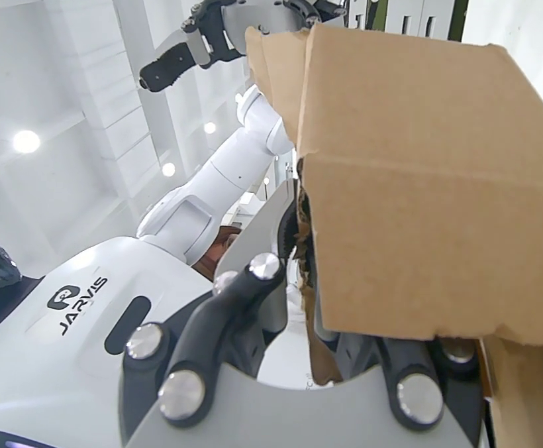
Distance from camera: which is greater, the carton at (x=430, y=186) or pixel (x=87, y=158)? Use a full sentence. When the carton at (x=430, y=186) and pixel (x=87, y=158) are compared by camera distance, the farther is pixel (x=87, y=158).
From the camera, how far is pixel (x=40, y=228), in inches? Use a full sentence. The distance from the camera to pixel (x=40, y=228) is 161.2 inches.
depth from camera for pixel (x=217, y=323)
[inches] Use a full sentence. Pixel (x=217, y=323) sits 2.9 inches from the camera.
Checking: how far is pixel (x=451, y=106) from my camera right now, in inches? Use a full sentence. From the lens, pixel (x=451, y=106) is about 2.9 inches away.
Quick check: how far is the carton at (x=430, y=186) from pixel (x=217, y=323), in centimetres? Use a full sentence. The carton at (x=430, y=186) and pixel (x=217, y=323) sit about 5.5 centimetres from each other.
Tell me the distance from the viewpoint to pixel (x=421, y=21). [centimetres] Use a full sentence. The distance from the camera to pixel (x=421, y=21) is 85.4 centimetres.
